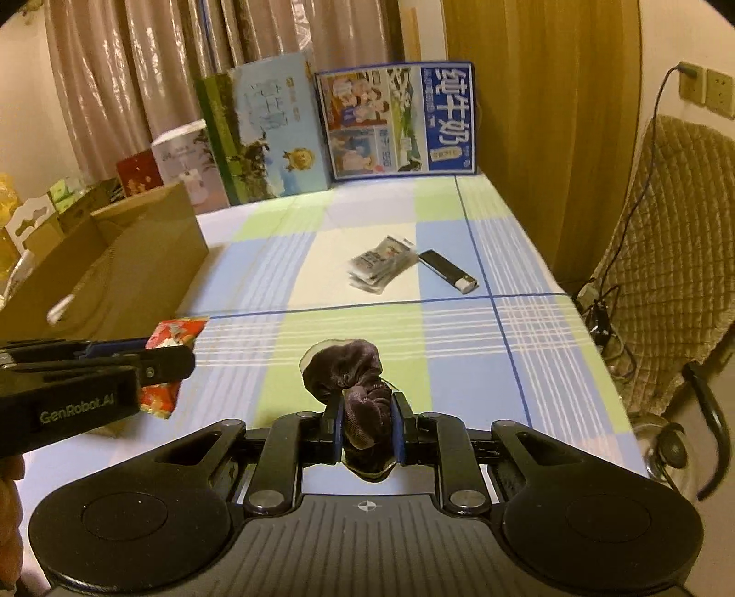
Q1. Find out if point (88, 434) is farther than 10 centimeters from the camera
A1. yep

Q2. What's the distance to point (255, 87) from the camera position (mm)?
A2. approx. 472 millimeters

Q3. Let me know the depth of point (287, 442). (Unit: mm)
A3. approx. 80 millimeters

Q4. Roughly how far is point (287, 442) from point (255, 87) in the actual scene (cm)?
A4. approx. 60.6 centimeters

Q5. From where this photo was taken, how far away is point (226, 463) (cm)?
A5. approx. 7.2 centimeters

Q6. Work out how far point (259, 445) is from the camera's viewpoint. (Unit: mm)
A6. approx. 85 millimeters

